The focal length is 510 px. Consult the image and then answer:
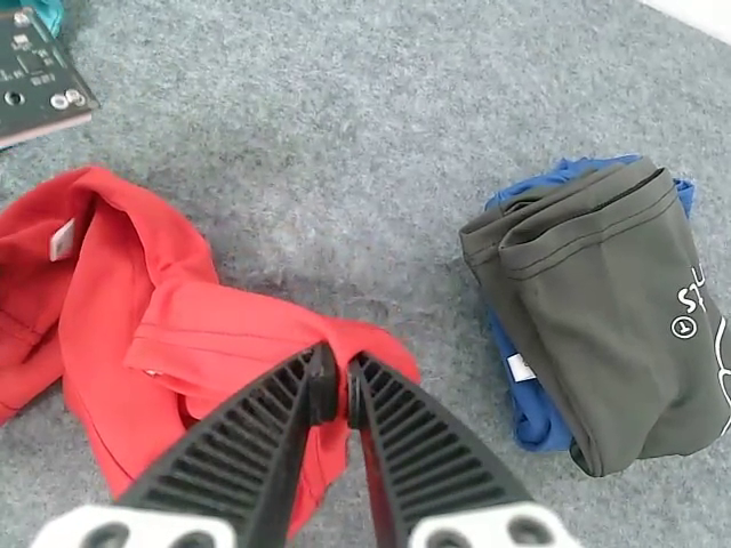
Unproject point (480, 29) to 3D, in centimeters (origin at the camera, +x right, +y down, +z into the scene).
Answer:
(7.4, -17.4, 36.7)

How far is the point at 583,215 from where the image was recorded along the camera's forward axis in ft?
0.885

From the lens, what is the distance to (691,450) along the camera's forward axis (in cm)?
28.4

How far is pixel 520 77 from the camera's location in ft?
1.196

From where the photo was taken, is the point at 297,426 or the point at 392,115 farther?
the point at 392,115

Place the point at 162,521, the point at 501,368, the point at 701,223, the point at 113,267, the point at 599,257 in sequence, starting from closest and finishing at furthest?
the point at 162,521 < the point at 113,267 < the point at 599,257 < the point at 501,368 < the point at 701,223

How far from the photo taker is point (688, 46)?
1.342ft

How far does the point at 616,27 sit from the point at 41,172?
0.406 m

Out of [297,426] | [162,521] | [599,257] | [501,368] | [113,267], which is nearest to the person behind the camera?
[162,521]

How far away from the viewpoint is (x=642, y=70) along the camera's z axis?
39.3cm

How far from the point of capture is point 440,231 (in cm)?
32.5

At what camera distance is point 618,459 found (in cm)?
26.6

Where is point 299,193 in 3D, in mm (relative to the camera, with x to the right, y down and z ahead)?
(-46, -49, 310)

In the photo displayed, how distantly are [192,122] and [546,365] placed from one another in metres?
0.243

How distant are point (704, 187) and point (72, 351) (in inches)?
16.29

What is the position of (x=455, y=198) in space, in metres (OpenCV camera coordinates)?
(0.051, -0.049, 0.332)

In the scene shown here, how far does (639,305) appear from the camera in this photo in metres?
0.278

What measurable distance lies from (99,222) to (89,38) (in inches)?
6.07

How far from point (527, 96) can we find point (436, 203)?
0.109 m

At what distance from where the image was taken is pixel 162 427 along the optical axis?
0.199 m

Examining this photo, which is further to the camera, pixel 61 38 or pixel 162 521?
pixel 61 38

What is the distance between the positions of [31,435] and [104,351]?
0.090 m

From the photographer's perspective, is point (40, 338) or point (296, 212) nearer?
point (40, 338)
